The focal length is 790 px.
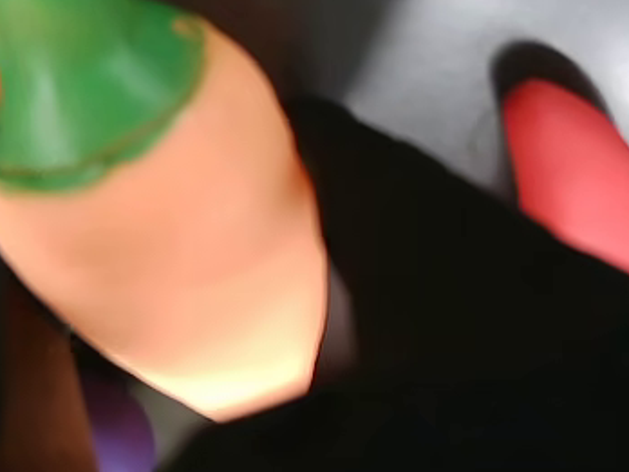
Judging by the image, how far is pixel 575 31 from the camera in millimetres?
111

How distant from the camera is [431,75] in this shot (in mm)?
116

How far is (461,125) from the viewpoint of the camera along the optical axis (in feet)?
0.401

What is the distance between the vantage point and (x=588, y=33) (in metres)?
0.111

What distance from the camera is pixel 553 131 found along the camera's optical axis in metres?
0.112

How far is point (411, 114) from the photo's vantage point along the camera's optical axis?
0.394ft

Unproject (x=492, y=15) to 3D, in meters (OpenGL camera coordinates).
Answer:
(0.026, 0.032, -0.109)

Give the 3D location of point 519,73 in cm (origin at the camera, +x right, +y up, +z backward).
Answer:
(3.1, 2.5, -11.5)

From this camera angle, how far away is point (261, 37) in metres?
0.110

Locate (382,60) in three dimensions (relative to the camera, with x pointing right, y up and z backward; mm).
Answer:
(10, 26, -114)

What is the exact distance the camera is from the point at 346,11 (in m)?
0.108

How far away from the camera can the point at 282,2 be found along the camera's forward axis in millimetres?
106
